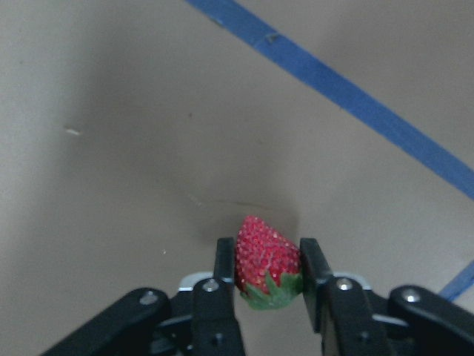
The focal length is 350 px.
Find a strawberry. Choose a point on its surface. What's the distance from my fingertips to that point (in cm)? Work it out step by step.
Where the fingertips would meet: at (267, 261), depth: about 15.9 cm
Strawberry: at (266, 262), depth: about 13.9 cm
Forward = object depth - fingertip depth = 13.9 - 15.9 = -2.0 cm
Right of the fingertips: about -0.2 cm
Down from the fingertips: about -0.4 cm
Total distance = sqrt(forward^2 + right^2 + down^2) = sqrt((-2.0)^2 + (-0.2)^2 + (-0.4)^2) = 2.0 cm
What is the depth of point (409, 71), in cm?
13.3
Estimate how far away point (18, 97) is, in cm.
14.2
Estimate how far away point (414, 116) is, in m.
0.139
